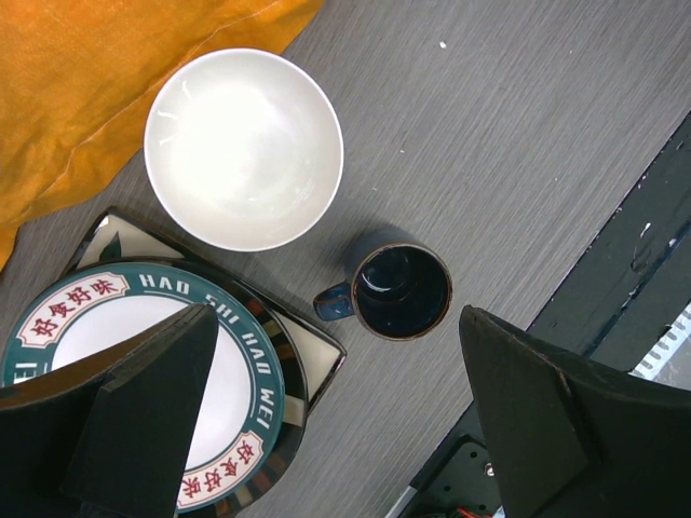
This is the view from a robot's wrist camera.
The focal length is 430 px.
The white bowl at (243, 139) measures 0.117 metres across.
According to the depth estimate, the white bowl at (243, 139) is 0.295 metres from the camera.
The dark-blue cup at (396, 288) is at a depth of 0.318 metres.
